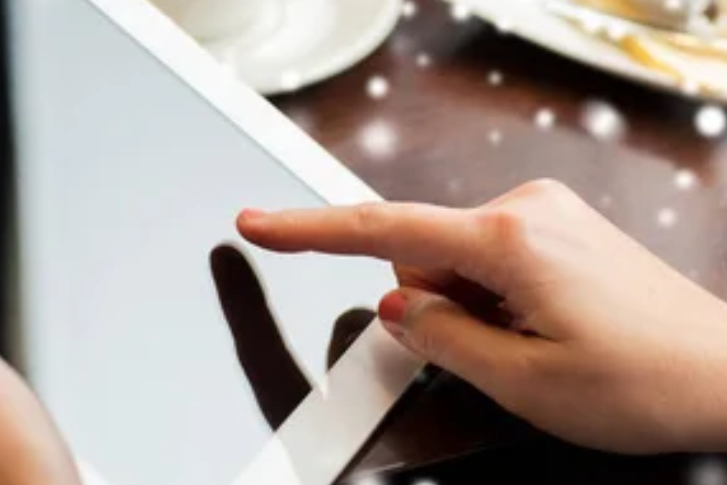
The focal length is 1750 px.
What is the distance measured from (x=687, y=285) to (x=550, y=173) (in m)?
0.12

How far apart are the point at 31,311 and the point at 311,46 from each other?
10.7 inches

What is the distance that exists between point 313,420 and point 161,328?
0.08 metres

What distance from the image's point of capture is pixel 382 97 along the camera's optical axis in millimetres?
922

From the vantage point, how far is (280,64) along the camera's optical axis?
0.92 meters

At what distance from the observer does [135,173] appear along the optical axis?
0.79 m

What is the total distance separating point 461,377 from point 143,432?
5.6 inches

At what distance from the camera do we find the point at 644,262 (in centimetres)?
79

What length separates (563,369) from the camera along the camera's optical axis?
2.47 ft

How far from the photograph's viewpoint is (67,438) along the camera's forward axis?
27.7 inches

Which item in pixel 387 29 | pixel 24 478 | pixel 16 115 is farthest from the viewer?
pixel 387 29

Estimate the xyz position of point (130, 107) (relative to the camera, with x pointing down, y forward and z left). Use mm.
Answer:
(-63, 817, 109)

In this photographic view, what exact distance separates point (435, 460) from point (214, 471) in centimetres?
9

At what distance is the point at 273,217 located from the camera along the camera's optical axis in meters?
0.77

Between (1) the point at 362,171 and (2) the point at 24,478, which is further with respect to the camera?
(1) the point at 362,171

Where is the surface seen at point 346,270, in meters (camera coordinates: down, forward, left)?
(0.01, 0.80, 0.01)

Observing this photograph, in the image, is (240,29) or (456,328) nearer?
(456,328)

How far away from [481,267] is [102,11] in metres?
0.23

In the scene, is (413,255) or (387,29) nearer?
(413,255)

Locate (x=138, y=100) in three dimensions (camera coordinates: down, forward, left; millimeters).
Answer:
(-67, 821, 106)

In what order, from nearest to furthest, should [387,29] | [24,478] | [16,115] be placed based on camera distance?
[24,478], [16,115], [387,29]

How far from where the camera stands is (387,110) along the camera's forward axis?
91cm

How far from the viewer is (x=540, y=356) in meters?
0.75
